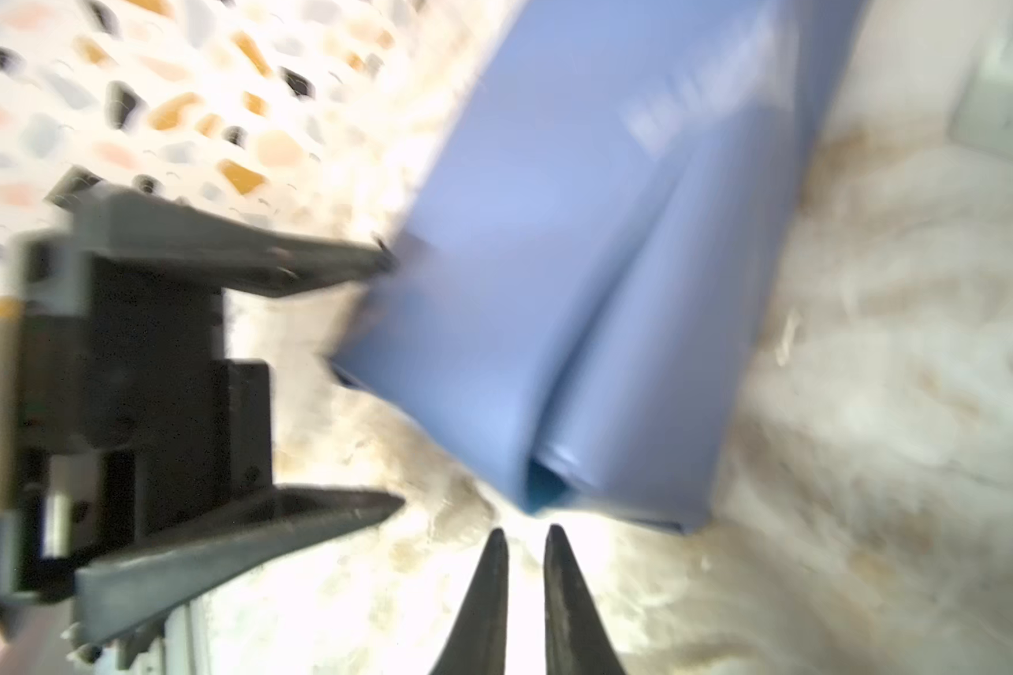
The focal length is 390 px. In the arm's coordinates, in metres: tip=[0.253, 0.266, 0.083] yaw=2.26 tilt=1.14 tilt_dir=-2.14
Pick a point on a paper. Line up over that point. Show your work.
Paper: at (580, 252)
Where the gripper would land: (620, 560)
Error right in the image: about 0.031 m (measured in the arm's xy plane; from this camera angle, the point appears left of the landing spot)
Error up in the image: about 0.058 m
Image right, in the arm's axes = (cos(yaw), sin(yaw)) = (cos(2.26), sin(2.26)) = (-0.636, 0.772)
Image up, in the arm's axes = (-sin(yaw), cos(yaw)) = (-0.772, -0.636)
Move = error right * image right + error up * image up = 0.031 * (-0.636, 0.772) + 0.058 * (-0.772, -0.636) = (-0.064, -0.013) m
Goal = tip + move = (0.253, 0.266) + (-0.064, -0.013) = (0.189, 0.253) m
Distance to move = sqrt((-0.064)^2 + (-0.013)^2) = 0.065 m
Lined up before the move (within 0.02 m)? 0.065 >= 0.02, so no
